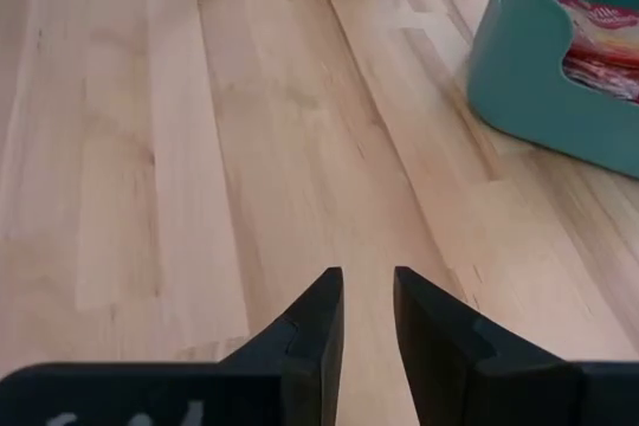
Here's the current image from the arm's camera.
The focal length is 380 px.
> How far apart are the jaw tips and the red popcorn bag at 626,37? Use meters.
0.333
